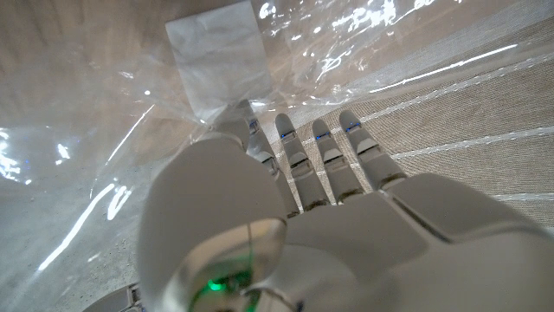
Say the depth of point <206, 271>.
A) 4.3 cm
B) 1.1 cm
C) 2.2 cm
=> A
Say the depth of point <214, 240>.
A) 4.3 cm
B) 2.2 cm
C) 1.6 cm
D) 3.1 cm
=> A
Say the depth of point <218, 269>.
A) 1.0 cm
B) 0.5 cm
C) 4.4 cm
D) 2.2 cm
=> C
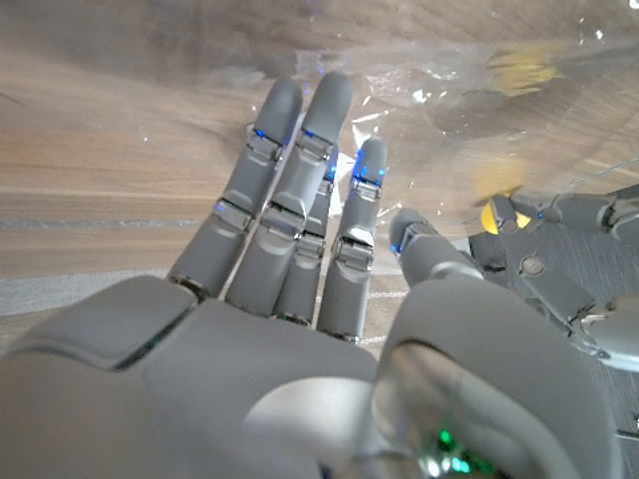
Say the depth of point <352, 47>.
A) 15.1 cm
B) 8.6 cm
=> A
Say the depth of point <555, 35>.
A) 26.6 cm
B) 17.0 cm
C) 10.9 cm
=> B
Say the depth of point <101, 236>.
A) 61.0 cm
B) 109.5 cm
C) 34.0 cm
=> C
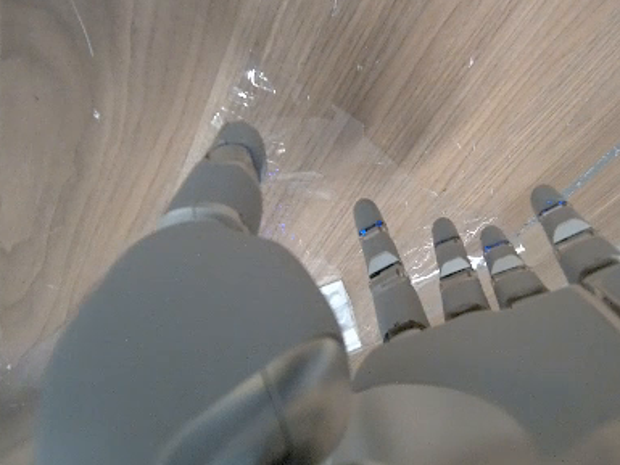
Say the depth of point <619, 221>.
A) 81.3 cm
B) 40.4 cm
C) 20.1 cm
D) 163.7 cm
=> B
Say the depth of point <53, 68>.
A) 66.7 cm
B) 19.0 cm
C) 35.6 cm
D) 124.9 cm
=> B
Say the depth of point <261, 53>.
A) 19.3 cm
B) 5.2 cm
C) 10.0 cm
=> A
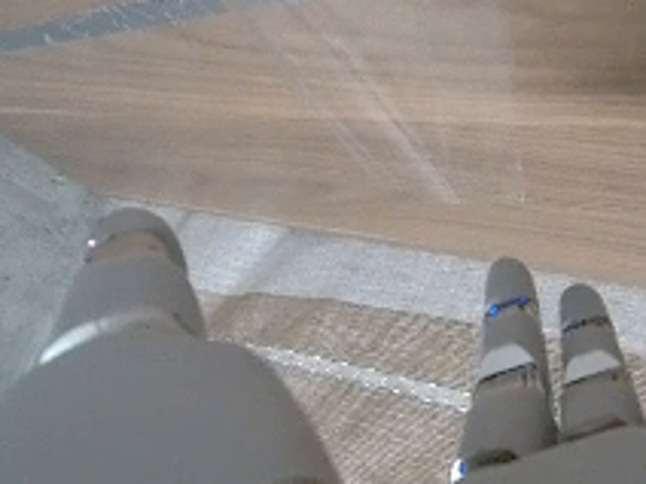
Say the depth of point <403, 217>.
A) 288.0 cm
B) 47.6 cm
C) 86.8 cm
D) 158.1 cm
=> B
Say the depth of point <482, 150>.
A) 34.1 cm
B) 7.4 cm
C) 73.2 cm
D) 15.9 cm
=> A
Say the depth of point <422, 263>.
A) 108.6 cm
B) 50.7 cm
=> B
